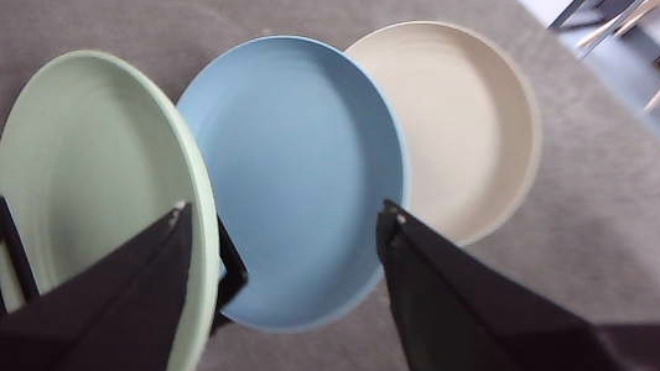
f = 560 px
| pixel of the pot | Not in this picture |
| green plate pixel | (x=98, y=181) |
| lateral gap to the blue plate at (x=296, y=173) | 0.007 meters to the right |
